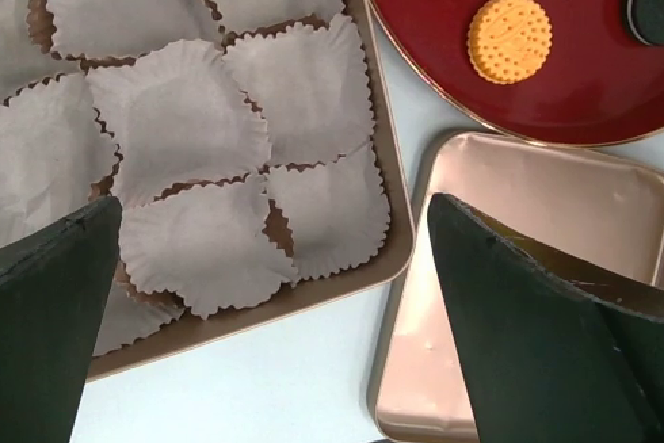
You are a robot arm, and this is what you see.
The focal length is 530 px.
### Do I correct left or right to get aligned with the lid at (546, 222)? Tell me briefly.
Right!

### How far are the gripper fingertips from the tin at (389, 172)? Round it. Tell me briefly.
Looks like 0.12 m.

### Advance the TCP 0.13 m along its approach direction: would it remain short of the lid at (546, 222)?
no

